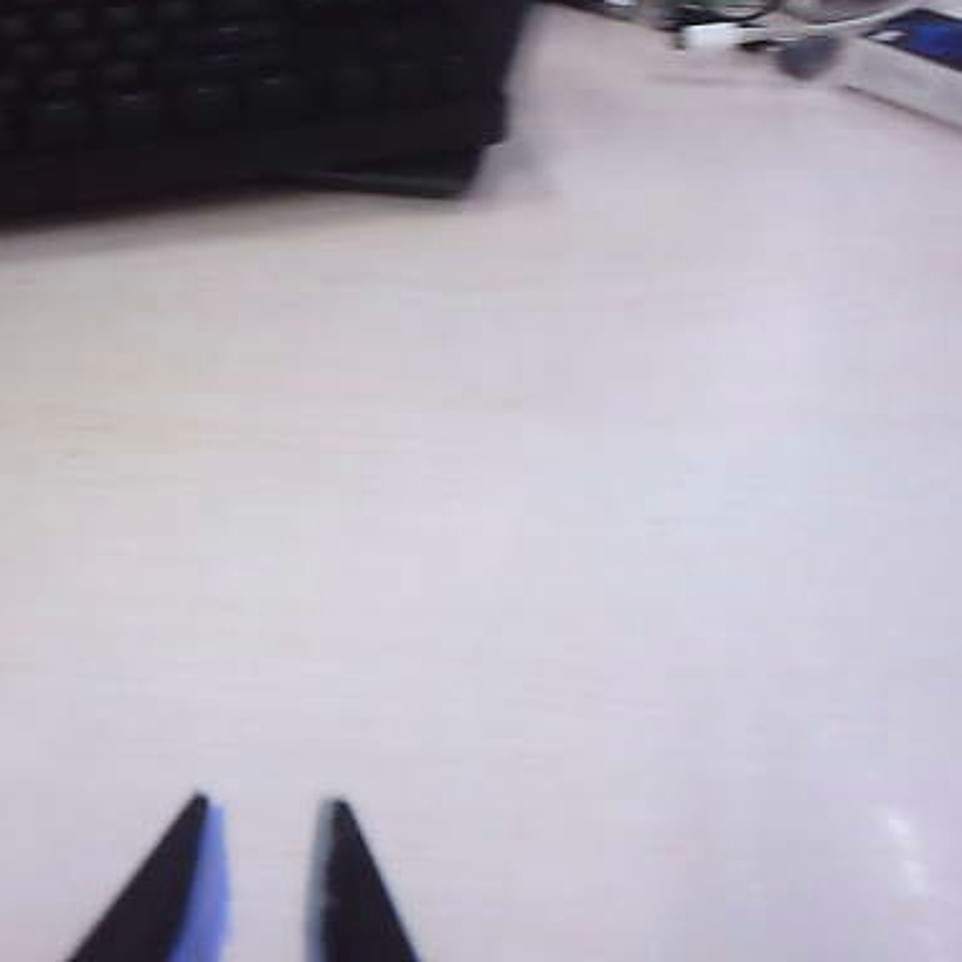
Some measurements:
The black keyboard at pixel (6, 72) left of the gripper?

yes

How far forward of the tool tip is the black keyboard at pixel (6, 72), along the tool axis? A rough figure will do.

13 inches

